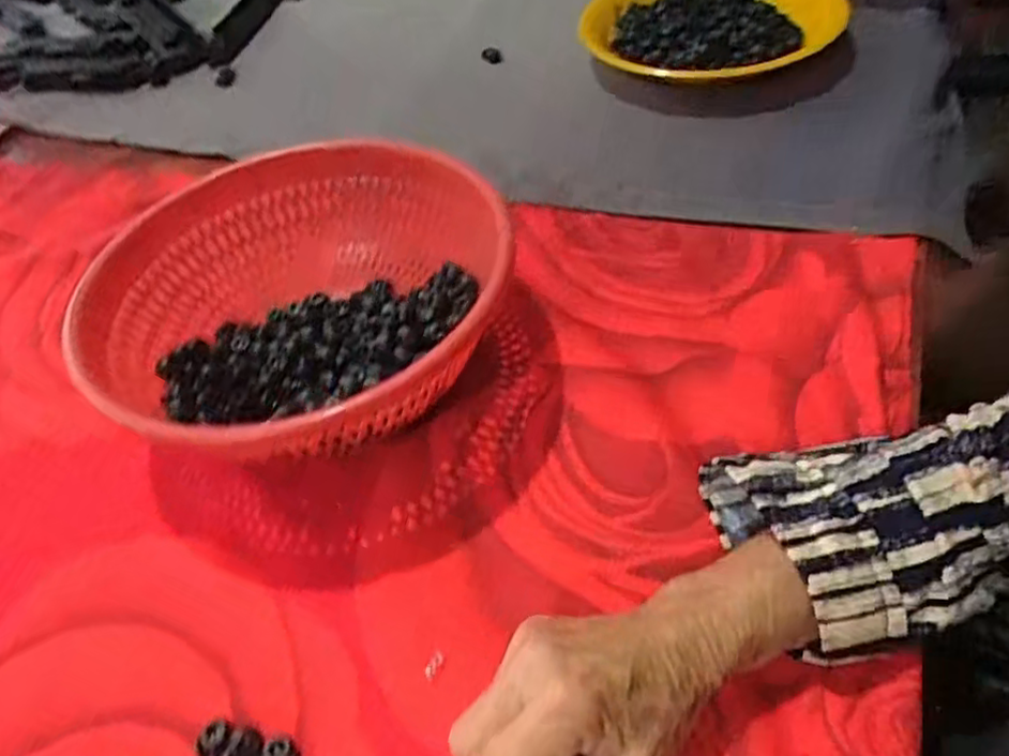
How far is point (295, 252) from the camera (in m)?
0.420
